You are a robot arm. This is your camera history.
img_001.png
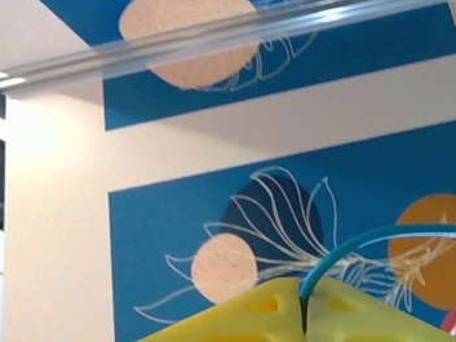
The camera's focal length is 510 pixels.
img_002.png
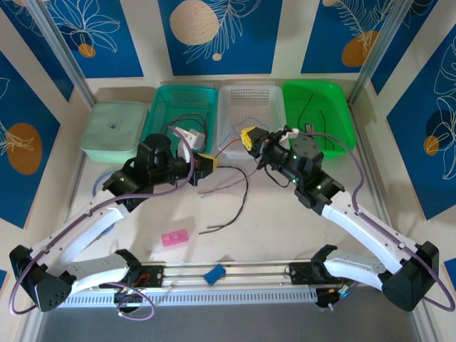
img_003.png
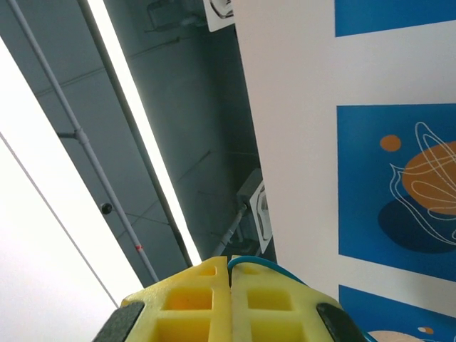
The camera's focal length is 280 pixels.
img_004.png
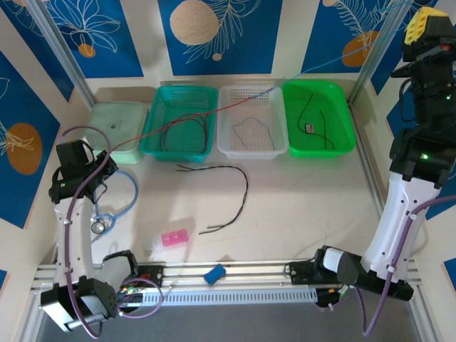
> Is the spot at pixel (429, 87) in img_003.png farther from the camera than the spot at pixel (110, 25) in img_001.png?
no
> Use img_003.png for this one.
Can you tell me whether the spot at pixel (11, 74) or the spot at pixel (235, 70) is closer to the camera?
the spot at pixel (11, 74)
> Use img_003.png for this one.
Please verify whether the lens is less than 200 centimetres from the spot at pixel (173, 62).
no
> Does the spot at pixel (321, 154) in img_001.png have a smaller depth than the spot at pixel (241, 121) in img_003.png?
yes
